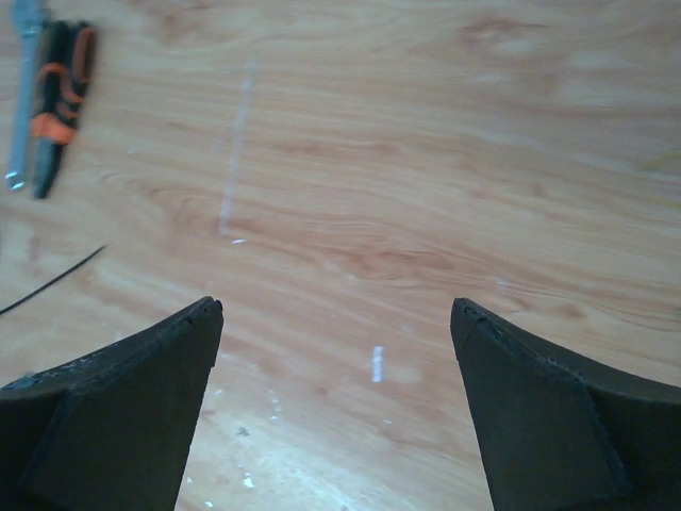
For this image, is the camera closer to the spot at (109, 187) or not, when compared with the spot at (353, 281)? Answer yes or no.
no
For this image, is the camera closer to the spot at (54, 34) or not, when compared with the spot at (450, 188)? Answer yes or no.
no
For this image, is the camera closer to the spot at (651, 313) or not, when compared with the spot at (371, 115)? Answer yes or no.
yes
